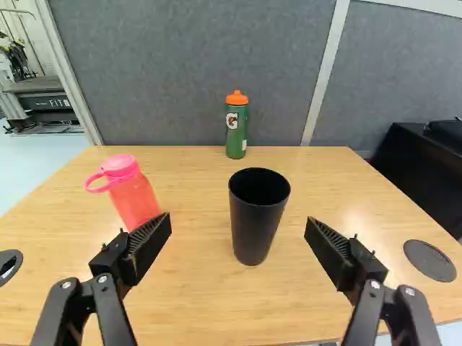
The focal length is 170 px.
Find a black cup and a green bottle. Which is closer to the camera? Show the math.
Black cup: at (258, 190), depth ≈ 30.0 cm
Green bottle: at (236, 108), depth ≈ 51.6 cm
Comparison: 30.0 < 51.6
Closer to the camera: black cup
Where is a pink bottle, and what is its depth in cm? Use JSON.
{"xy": [131, 190], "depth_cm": 27.6}
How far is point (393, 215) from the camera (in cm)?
42.9
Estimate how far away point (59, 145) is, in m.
2.15
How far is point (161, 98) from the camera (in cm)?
61.0
